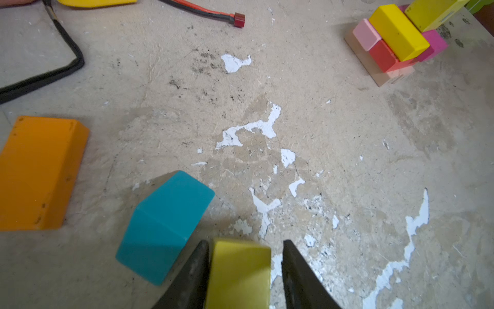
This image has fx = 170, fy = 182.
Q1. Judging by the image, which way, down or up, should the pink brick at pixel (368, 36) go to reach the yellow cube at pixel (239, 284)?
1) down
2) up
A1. 1) down

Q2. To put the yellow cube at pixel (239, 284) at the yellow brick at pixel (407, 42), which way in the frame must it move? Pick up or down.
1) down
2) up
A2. 2) up

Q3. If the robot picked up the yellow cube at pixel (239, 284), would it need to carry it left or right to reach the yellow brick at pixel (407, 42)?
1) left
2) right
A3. 2) right

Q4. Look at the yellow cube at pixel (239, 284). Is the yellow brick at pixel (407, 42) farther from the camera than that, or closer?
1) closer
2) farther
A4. 2) farther

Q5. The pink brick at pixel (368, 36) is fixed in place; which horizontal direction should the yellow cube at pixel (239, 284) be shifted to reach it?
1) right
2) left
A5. 1) right

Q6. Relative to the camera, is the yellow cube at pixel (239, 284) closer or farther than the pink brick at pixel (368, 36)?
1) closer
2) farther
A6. 1) closer

